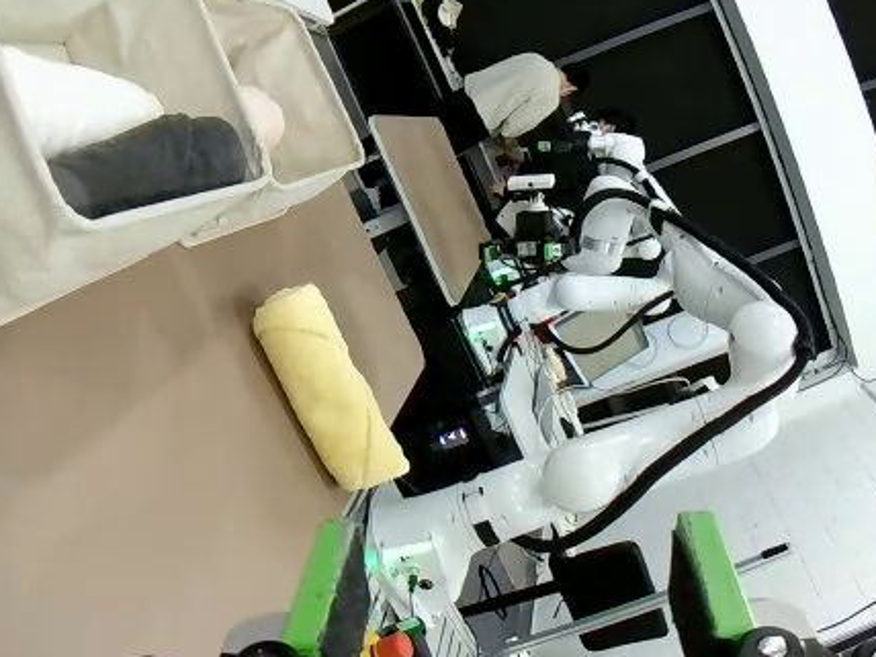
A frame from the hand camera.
**Question:** Report the longest visible dimension of the yellow towel seen at (x=295, y=328). Use a full sentence.
**Answer:** At full length, the yellow towel seen at (x=295, y=328) measures close to 8.4 in.

**Question:** How broad is the yellow towel seen at (x=295, y=328)? Use a full sentence.
**Answer:** To fit around the yellow towel seen at (x=295, y=328), the fingers should spread 2.9 in.

**Question:** Which is further off, the yellow towel seen at (x=295, y=328) or the dark grey towel seen at (x=168, y=158)? Use a full sentence.
**Answer:** Depth comparison of the yellow towel seen at (x=295, y=328) and the dark grey towel seen at (x=168, y=158): the farther is the yellow towel.

